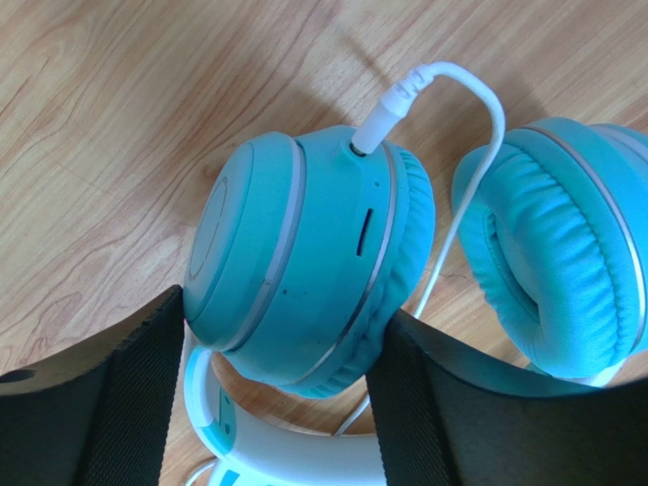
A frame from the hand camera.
What is the fingertip distance to the headphones at (582, 201)? Answer in m. Leave out the unit.

0.094

